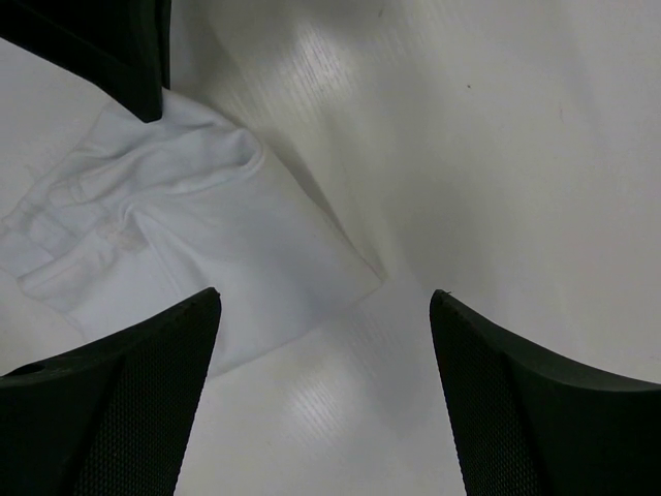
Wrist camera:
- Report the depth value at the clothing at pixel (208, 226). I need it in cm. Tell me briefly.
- I'd say 24.2 cm.
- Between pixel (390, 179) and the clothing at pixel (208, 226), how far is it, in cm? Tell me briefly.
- 11.6 cm
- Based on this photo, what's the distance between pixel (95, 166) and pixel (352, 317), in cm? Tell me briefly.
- Estimated: 18.8 cm.
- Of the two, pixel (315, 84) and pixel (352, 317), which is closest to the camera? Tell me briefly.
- Pixel (315, 84), I think.
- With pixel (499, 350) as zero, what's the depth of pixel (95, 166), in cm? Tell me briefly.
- By about 14.8 cm.
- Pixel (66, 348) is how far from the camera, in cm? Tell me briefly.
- Somewhere near 30.2 cm.
